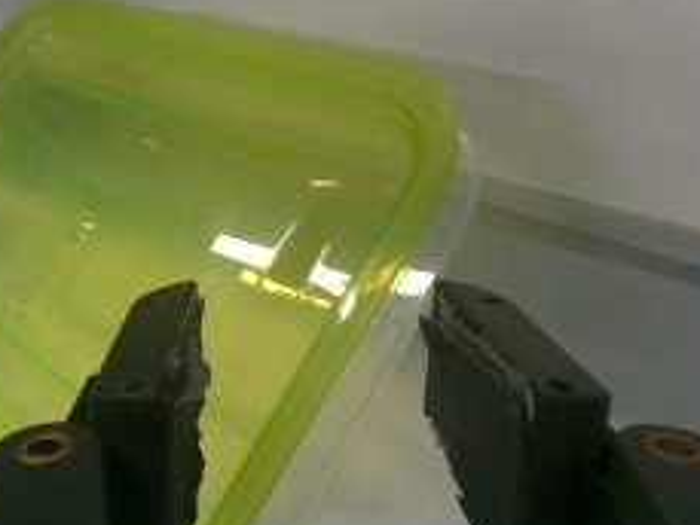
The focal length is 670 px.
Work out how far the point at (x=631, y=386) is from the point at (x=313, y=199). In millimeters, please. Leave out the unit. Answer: 86
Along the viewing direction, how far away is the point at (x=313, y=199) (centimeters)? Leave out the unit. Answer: 17.7
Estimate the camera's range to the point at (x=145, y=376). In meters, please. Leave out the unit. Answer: 0.075
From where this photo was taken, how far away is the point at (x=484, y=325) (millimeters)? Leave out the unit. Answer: 89
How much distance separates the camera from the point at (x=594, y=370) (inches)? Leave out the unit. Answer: 5.7
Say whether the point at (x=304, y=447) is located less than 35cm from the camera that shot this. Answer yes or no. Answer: yes
